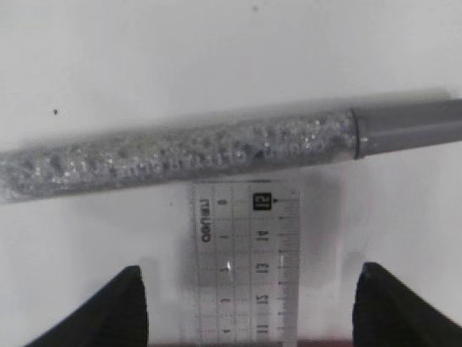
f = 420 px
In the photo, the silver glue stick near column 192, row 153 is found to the left of the gripper.
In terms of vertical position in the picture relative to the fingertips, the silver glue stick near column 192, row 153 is further up.
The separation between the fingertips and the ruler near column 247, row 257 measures 8 mm.
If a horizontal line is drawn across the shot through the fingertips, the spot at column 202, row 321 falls below it.
